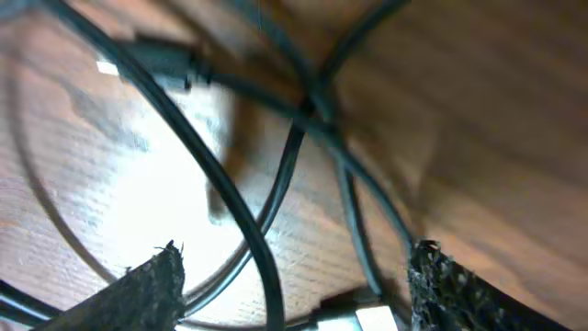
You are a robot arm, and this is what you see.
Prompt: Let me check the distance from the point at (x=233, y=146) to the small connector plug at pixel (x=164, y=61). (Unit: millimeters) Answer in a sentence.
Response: Measured in 3D, the distance from the point at (x=233, y=146) to the small connector plug at pixel (x=164, y=61) is 33 mm.

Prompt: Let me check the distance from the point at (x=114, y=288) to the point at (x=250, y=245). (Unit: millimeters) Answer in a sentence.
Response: Measured in 3D, the distance from the point at (x=114, y=288) to the point at (x=250, y=245) is 49 mm.

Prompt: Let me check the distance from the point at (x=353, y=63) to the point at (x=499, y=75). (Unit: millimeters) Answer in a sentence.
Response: Measured in 3D, the distance from the point at (x=353, y=63) to the point at (x=499, y=75) is 45 mm.

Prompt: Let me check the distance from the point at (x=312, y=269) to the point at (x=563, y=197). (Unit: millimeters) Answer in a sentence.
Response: Measured in 3D, the distance from the point at (x=312, y=269) to the point at (x=563, y=197) is 95 mm.

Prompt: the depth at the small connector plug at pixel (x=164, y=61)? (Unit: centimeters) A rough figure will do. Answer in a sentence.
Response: From the viewpoint of this photo, the small connector plug at pixel (x=164, y=61) is 9 cm away.

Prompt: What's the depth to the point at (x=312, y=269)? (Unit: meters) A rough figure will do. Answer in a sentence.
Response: Seen from the camera, the point at (x=312, y=269) lies at a depth of 0.12 m.

